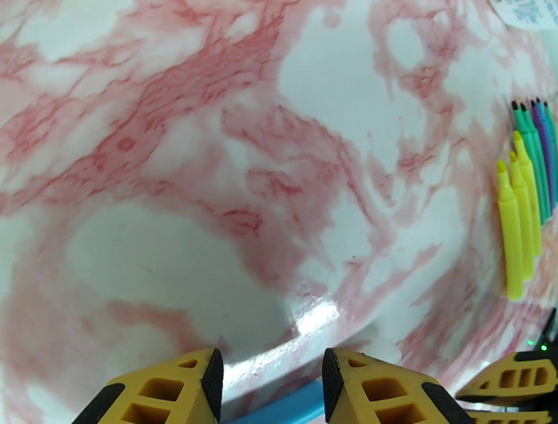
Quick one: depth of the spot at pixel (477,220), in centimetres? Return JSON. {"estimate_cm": 14.1}
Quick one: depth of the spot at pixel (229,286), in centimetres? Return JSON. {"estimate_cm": 9.1}
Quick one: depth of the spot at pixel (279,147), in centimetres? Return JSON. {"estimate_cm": 9.2}
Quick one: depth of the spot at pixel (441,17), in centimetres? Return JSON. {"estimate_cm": 11.9}
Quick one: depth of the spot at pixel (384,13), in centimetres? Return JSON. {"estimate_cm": 10.3}
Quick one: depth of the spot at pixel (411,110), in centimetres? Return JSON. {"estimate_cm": 11.2}
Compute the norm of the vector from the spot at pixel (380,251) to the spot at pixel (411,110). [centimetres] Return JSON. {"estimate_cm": 6.2}
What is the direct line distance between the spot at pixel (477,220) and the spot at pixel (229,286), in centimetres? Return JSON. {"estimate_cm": 14.3}
